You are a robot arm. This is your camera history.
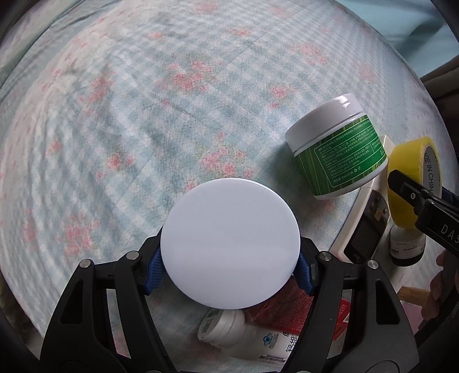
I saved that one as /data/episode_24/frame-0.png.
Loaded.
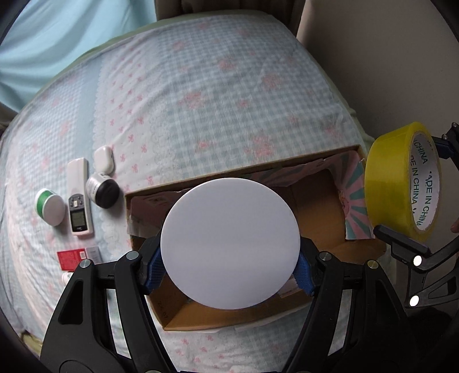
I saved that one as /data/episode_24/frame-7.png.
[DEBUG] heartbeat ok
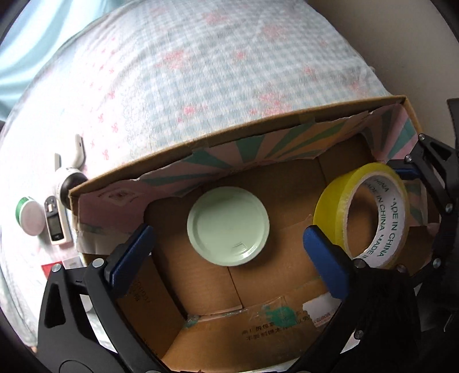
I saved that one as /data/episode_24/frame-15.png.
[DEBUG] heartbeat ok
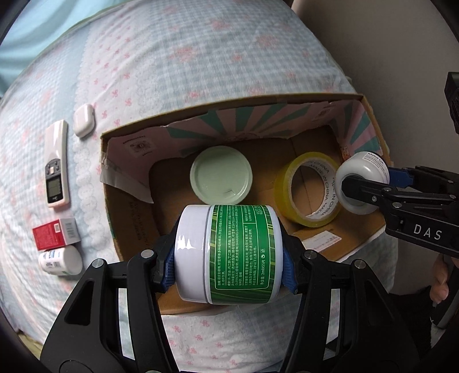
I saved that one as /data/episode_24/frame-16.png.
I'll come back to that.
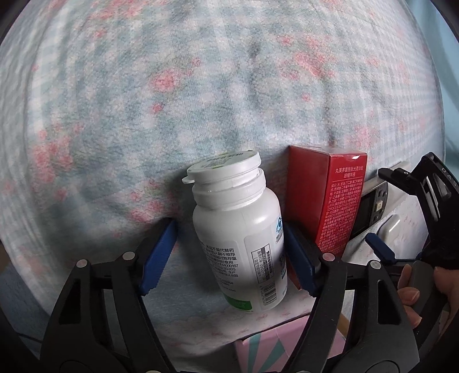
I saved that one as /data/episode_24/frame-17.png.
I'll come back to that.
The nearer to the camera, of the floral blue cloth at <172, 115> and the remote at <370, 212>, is the floral blue cloth.
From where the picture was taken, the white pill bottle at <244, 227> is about 73 mm away.
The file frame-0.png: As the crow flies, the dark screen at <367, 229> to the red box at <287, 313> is 109 mm.
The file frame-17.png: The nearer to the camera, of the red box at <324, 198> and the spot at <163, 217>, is the red box at <324, 198>.
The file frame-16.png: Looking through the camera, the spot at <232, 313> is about 204 mm away.
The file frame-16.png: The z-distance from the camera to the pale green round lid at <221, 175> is 195 mm.
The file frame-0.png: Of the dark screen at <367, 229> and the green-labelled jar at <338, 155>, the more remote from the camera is the dark screen.
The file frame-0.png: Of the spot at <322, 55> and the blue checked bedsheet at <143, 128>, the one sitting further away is the spot at <322, 55>.
